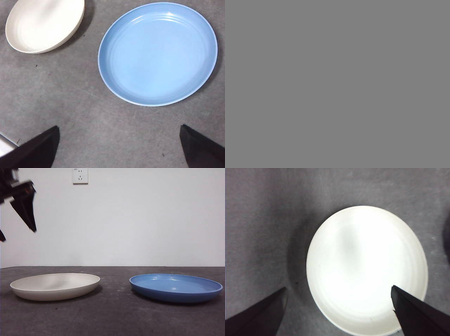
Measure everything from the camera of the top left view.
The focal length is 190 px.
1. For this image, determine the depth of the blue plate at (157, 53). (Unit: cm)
35.1 centimeters
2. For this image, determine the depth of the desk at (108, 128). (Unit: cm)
32.9 centimeters
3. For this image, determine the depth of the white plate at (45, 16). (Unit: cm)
46.4 centimeters
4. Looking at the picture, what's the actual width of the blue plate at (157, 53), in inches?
7.8 inches
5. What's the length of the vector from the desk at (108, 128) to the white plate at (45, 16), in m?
0.314 meters
